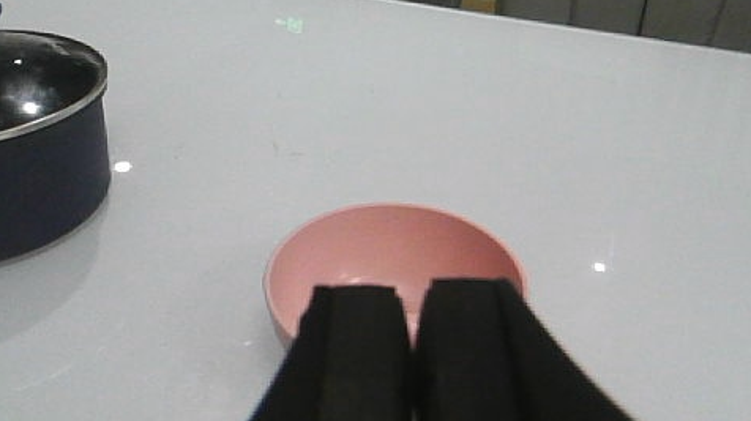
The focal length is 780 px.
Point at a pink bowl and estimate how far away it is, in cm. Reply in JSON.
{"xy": [401, 248], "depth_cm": 46.3}
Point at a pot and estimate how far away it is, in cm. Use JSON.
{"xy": [0, 142], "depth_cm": 44.2}
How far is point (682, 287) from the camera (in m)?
0.503
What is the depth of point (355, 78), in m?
0.761
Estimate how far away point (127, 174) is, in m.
0.580
